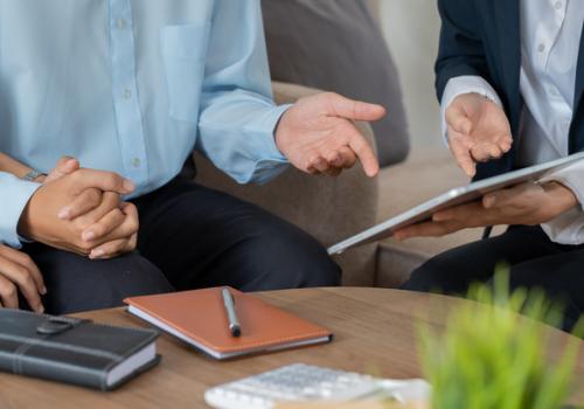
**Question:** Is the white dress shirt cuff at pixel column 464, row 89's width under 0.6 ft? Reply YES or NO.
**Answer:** YES.

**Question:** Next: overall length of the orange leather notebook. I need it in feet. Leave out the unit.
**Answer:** 0.8

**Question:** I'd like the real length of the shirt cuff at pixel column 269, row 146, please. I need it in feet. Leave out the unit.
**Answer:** 0.4

